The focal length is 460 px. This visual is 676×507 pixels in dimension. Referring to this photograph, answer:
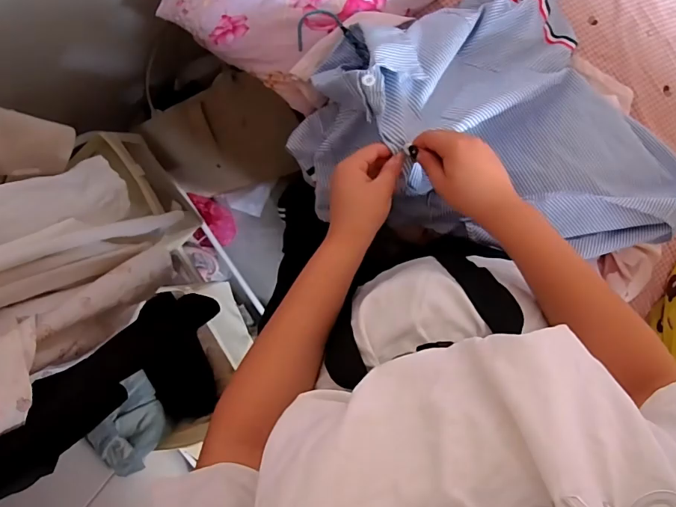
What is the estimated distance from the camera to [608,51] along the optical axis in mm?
585

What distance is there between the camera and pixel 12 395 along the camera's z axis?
27.1 centimetres

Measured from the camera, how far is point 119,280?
0.526 metres

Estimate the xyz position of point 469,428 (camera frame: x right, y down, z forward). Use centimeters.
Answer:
(6.0, 7.9, 19.2)

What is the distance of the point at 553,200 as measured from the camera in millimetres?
495

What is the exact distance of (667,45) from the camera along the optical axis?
0.571 metres

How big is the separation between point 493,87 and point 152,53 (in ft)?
2.330

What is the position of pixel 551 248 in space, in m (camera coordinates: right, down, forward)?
(0.178, -0.009, 0.358)

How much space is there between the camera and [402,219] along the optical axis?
69.1 cm

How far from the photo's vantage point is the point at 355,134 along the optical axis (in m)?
0.545

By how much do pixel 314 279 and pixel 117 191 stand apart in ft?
1.259

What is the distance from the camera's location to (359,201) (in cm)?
41.5

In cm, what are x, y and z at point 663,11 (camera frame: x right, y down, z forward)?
(52.5, -46.0, 56.6)

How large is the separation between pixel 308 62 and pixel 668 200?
47.4 centimetres

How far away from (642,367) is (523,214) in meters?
0.162

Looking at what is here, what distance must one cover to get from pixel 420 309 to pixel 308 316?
91 millimetres

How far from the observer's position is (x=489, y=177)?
14.92 inches
